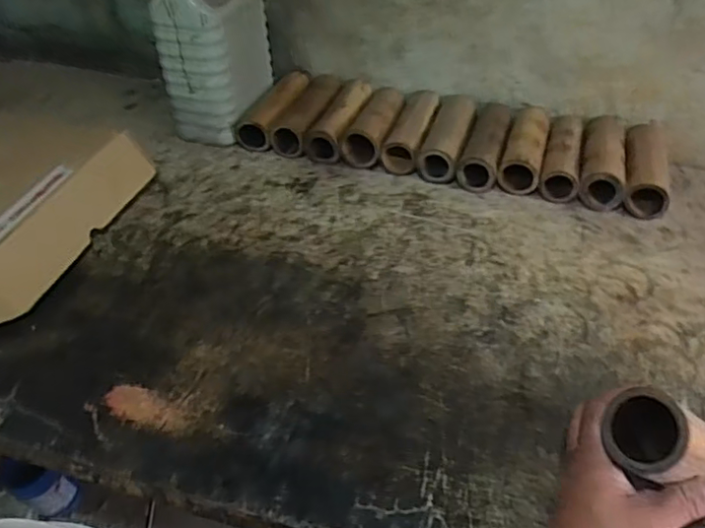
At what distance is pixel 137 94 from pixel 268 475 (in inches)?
31.84

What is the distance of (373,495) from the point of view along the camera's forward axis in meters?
0.51

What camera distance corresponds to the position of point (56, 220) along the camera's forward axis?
724 millimetres

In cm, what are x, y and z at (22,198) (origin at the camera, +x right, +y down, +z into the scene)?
(-37.0, -7.4, 68.8)

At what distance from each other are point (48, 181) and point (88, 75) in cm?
54.6

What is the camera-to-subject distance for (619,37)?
0.81m

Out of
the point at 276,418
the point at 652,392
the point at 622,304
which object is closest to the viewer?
the point at 652,392

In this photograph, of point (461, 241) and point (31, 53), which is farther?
point (31, 53)

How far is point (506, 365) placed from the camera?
1.982 feet

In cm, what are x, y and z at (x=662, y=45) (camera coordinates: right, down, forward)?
(41.9, -29.6, 79.5)

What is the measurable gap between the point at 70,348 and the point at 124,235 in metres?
0.19

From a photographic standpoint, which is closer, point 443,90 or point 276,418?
point 276,418

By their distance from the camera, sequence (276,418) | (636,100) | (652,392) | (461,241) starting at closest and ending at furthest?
(652,392) < (276,418) < (461,241) < (636,100)

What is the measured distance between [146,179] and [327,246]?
0.944 ft

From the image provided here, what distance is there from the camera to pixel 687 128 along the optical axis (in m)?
0.86

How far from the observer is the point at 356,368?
61.0 centimetres

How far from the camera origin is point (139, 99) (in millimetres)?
1061

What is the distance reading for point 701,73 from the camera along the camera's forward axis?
0.80 meters

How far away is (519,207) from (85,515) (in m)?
0.91

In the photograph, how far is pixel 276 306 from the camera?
68.4 centimetres

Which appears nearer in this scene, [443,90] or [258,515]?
[258,515]

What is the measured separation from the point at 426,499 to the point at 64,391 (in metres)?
0.37

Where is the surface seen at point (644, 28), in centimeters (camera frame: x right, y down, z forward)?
(39.1, -31.6, 78.7)
